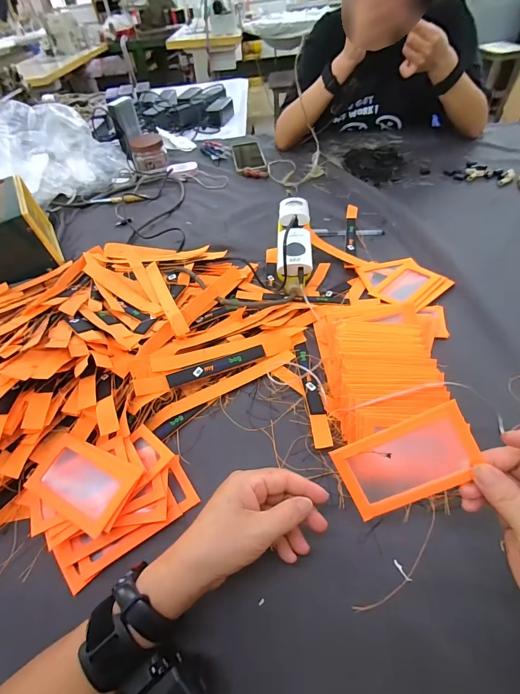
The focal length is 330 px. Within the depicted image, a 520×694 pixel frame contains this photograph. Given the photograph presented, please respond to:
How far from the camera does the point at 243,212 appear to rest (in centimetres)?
74.3

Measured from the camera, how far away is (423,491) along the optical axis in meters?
0.26

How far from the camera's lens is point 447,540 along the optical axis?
0.29m

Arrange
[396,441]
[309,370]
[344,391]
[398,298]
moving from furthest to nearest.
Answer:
[398,298], [309,370], [344,391], [396,441]

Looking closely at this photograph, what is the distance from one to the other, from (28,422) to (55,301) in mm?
221

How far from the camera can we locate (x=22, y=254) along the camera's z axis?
599 mm

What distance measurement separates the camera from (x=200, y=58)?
220.3 centimetres

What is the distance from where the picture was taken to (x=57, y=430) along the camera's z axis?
1.148 feet

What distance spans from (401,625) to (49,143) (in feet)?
3.49

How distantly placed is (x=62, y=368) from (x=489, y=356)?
53.2 cm

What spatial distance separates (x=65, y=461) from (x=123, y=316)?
233mm

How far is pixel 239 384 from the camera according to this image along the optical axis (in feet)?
1.43

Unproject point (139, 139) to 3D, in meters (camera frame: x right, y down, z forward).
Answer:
(-0.316, -0.533, 0.891)

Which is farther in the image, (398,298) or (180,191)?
(180,191)

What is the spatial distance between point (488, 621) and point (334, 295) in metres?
0.42

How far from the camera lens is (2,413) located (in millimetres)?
325

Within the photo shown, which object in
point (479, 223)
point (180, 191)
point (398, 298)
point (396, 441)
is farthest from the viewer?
point (180, 191)

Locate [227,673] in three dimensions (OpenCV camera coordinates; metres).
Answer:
(-0.026, 0.261, 0.239)

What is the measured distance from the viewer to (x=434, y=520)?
0.31m

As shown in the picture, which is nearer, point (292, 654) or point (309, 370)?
point (292, 654)

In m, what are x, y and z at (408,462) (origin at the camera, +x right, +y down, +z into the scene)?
(0.151, 0.120, 0.331)

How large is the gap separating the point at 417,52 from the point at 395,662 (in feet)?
3.05

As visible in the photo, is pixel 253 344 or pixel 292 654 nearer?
pixel 292 654
